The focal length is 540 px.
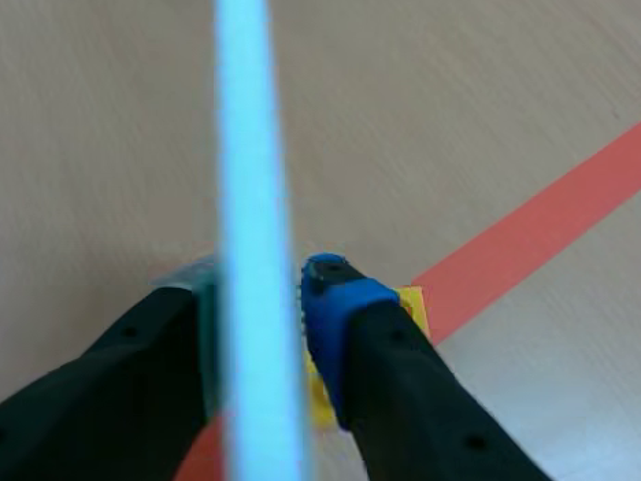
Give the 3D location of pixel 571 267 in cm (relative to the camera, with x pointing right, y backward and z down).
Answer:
(8.6, -18.0, 0.9)

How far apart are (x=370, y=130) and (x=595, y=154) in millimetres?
88

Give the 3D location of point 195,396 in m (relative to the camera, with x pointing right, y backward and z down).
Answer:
(-0.025, -0.107, 0.031)

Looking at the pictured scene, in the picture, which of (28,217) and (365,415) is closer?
(365,415)

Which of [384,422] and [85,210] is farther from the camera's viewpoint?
[85,210]

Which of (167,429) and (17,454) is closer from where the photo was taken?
(17,454)

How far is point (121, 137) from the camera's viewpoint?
0.585 feet

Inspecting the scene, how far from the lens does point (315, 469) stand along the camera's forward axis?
0.469 ft

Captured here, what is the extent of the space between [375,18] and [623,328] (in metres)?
0.15

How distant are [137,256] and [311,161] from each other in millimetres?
65

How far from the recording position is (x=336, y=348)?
102mm

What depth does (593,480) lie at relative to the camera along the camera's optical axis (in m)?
0.15

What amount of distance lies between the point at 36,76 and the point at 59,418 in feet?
0.51

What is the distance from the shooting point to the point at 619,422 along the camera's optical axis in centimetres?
16.0

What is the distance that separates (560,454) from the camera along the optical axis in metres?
0.15

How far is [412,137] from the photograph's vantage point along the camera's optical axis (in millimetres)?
194

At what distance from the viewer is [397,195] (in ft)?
0.60

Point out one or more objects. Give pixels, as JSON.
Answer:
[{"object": "white leaf card", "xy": [243, 141]}]
